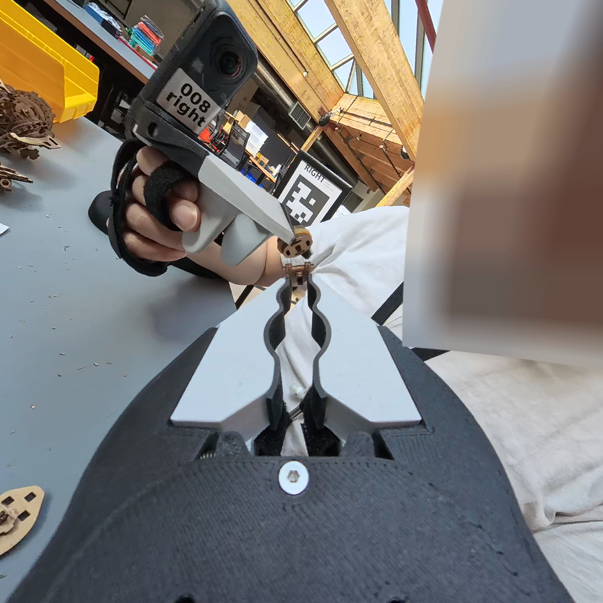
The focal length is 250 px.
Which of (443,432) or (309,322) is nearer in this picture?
(443,432)

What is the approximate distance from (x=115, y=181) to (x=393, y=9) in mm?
6744

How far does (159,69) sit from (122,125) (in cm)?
376.9

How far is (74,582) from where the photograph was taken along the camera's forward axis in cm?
3.9

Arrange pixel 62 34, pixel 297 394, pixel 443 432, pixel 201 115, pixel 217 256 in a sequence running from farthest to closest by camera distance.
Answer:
pixel 62 34 → pixel 217 256 → pixel 297 394 → pixel 201 115 → pixel 443 432

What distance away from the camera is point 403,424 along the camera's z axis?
64 mm

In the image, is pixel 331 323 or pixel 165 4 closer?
pixel 331 323

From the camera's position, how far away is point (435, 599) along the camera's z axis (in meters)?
0.037

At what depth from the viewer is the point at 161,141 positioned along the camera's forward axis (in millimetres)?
140

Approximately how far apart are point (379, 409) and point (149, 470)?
0.055 m

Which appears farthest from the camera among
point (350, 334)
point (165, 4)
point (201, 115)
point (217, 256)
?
point (165, 4)

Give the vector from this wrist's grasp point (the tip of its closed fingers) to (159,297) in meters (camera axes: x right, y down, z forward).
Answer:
(-0.165, 0.010, 0.142)

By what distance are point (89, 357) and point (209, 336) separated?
0.166 m

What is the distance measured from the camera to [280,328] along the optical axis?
105 millimetres

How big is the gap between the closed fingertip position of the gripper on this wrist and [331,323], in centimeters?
6.1

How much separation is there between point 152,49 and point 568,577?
7192mm

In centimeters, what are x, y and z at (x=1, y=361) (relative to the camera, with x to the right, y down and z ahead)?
(-18.5, 3.7, 15.6)

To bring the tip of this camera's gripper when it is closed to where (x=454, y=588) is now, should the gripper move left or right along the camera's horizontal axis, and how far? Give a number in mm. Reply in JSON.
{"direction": "right", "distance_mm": 24}

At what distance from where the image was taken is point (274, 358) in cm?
8.2

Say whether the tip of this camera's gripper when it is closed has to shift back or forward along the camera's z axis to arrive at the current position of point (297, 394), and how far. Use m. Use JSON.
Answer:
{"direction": "forward", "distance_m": 0.133}

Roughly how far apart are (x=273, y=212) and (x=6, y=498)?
0.614 feet

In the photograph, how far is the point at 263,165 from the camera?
486.2 centimetres

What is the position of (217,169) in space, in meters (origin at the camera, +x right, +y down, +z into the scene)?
(-0.045, -0.071, 0.135)

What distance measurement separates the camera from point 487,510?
0.160 ft

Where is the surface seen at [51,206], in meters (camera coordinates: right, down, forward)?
(-0.280, -0.106, 0.283)

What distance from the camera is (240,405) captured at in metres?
0.068

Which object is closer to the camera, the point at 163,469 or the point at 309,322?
the point at 163,469
